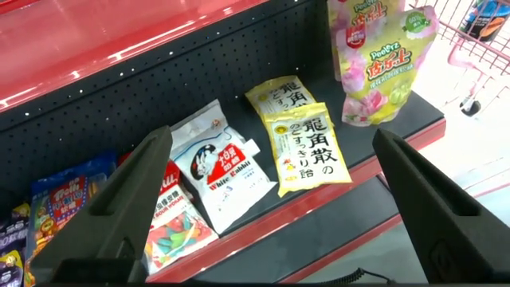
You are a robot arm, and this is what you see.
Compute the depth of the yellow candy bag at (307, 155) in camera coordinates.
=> ~50.1 centimeters
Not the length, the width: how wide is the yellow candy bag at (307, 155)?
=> ~12.4 centimeters
